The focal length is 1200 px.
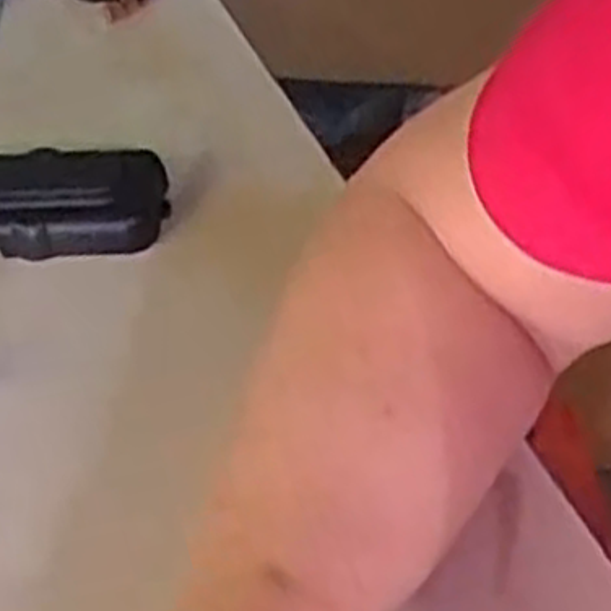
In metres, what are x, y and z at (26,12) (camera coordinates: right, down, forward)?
(-0.148, -0.156, 0.632)

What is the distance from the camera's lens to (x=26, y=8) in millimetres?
633

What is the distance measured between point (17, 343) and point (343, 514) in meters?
0.190

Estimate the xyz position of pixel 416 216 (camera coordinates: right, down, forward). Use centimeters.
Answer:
(3.8, -3.0, 42.2)

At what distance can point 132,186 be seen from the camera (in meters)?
0.530

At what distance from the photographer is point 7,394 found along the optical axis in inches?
18.78

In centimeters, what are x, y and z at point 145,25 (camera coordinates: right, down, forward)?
(-8.4, -14.7, 62.8)

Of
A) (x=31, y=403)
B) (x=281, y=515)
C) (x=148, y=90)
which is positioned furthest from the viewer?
(x=148, y=90)

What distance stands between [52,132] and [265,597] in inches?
11.73

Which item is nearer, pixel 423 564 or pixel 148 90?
pixel 423 564

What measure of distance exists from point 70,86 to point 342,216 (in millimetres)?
223

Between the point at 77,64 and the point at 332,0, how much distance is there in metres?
0.784

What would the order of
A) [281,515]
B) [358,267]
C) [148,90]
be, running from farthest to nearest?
[148,90]
[358,267]
[281,515]

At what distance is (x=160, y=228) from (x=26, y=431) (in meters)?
0.114

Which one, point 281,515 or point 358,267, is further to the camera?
point 358,267

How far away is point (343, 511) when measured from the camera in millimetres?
368

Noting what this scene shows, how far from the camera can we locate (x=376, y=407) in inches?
14.95

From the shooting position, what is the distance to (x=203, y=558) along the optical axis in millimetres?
354

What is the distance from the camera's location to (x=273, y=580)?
350 mm

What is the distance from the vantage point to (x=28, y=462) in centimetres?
45.4

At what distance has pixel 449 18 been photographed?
144.4 cm

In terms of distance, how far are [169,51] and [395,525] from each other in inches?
12.58
